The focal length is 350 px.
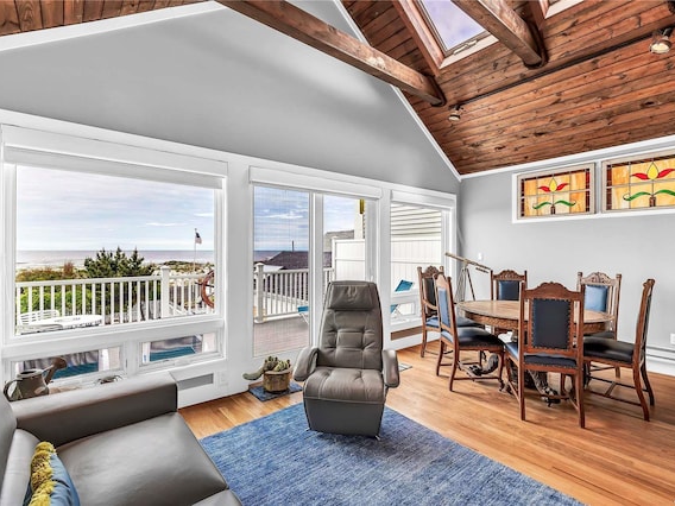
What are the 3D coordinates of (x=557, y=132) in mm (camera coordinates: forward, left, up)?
(4248, -2661, 1453)

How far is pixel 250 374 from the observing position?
331cm

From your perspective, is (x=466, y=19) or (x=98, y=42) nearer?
(x=98, y=42)

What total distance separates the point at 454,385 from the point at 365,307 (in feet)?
4.37

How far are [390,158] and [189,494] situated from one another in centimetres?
418

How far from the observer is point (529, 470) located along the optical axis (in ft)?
7.10

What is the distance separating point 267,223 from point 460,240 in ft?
11.2

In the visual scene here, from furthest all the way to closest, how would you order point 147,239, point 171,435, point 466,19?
point 466,19 → point 147,239 → point 171,435

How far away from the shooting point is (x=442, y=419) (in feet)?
9.23

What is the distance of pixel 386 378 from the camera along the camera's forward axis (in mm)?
2434

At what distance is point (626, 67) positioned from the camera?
331 centimetres

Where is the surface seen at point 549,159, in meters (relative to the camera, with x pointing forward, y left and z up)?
(4.69, -2.83, 1.24)

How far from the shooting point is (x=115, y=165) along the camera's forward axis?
2.70 meters

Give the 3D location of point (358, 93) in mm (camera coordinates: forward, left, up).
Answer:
(4291, -254, 1950)

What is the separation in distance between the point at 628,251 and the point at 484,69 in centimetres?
269

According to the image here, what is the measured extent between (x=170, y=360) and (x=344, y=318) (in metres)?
1.56

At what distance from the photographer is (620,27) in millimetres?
2999

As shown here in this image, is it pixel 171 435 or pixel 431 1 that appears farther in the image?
pixel 431 1

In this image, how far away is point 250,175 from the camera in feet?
11.0

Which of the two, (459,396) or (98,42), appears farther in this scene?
(459,396)

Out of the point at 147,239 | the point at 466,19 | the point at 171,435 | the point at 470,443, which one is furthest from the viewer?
the point at 466,19

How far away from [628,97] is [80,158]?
4.99 metres

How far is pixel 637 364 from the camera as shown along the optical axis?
9.17 feet
